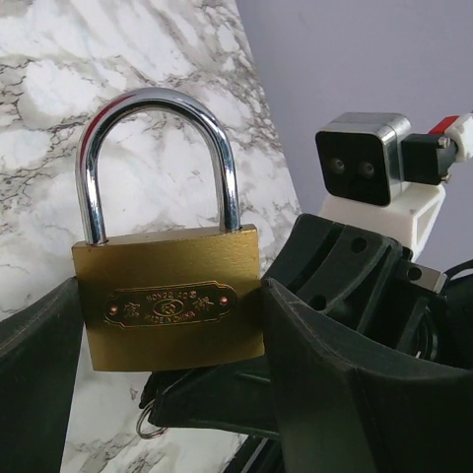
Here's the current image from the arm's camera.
Looking at the picture, what's the actual width of the brass padlock?
(A) 8.5 cm
(B) 5.5 cm
B
Looking at this picture, how long is the brass padlock?
(A) 4.5 cm
(B) 9.9 cm
B
How far is the silver shackle from where the picture was taken?
(A) 6.5 cm
(B) 3.3 cm
(C) 12.5 cm
(D) 1.7 cm
C
Not the pixel distance, the real one: how far is the brass padlock at pixel 171,301 from the silver shackle at pixel 132,102?
(A) 14.3 cm
(B) 6.8 cm
B
